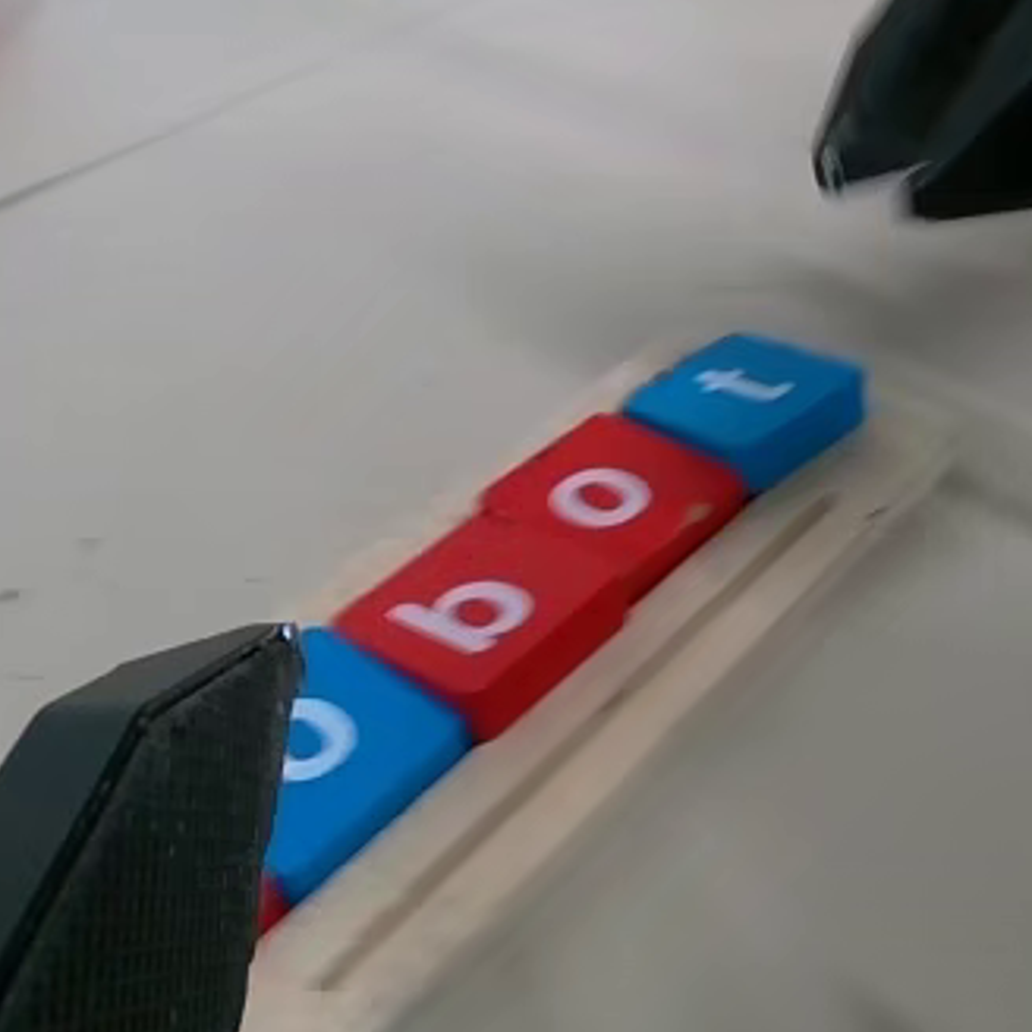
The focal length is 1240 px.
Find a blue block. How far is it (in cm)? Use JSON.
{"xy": [759, 401], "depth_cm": 20.4}
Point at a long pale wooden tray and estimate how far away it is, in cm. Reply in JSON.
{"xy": [360, 951], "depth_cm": 14.1}
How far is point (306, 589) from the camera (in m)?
0.195
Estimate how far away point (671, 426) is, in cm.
20.2
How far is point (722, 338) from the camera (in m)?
0.219
